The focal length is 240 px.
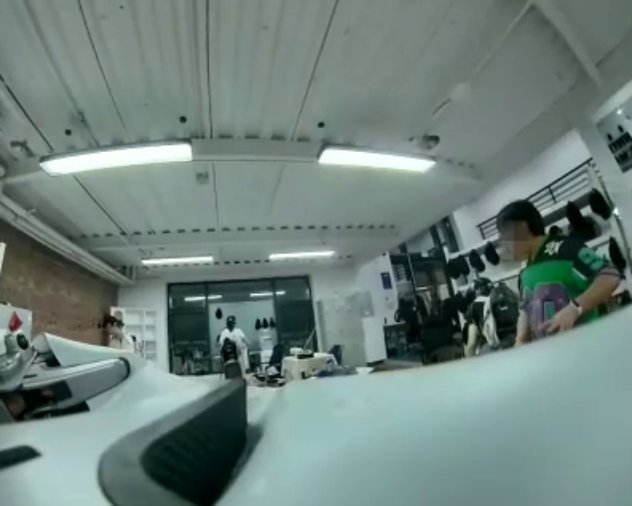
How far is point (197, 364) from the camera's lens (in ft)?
12.852

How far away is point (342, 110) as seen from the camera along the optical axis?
6.246ft

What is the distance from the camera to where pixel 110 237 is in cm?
291.0

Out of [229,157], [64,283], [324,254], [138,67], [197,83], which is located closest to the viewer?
[138,67]

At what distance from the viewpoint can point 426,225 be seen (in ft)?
14.402

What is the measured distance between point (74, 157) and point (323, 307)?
4774 millimetres

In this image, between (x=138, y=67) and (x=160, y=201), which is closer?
(x=138, y=67)

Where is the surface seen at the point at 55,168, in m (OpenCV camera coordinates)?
(-1.853, -0.662, 1.066)

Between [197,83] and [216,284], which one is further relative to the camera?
[216,284]

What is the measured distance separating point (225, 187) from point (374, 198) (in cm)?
211.4

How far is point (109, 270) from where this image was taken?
320.9 centimetres

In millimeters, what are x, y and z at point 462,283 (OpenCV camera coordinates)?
(1916, 377, 3005)

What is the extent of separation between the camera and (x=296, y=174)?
2.656 m

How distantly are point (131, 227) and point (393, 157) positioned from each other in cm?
352.1

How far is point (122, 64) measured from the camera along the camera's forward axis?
0.988m

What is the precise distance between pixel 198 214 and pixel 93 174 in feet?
4.770

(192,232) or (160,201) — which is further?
(192,232)

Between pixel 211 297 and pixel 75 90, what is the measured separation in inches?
158.48

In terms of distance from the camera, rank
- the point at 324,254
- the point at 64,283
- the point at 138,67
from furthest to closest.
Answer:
the point at 324,254 > the point at 64,283 > the point at 138,67

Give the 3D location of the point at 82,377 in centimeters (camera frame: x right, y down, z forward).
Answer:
(-20.1, 11.2, 13.4)

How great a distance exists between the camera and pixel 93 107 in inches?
45.12

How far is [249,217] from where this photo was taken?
3.413 metres

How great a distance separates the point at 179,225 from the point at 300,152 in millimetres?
2248
